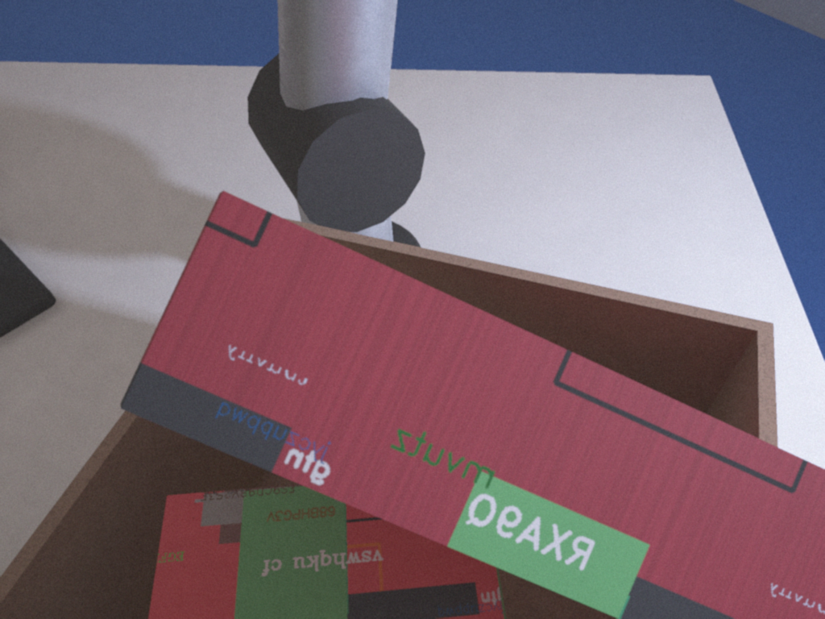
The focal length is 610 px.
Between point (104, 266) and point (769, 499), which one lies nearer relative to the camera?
point (769, 499)

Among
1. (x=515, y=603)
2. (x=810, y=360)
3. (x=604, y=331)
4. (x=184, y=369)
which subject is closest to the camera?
(x=184, y=369)

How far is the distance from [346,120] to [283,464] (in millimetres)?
298

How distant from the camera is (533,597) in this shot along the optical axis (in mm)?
395

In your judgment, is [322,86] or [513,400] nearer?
[513,400]

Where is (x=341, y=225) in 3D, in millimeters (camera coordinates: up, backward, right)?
(63, -453, -53)

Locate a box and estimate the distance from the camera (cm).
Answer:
[475, 431], 14.7 cm

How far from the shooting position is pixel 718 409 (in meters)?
0.358

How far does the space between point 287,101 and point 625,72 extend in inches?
97.88

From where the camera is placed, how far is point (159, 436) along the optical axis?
32.2 centimetres

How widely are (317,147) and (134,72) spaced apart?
63.5 cm

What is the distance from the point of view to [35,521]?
1.457ft

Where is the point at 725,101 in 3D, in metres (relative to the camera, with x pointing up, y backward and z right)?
(0.810, -2.371, 1.218)

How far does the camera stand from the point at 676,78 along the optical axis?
811 mm

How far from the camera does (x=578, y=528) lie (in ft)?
0.492

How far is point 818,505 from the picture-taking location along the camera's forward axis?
0.156 m

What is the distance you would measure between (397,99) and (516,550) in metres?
0.737

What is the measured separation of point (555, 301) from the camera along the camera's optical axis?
0.355 metres
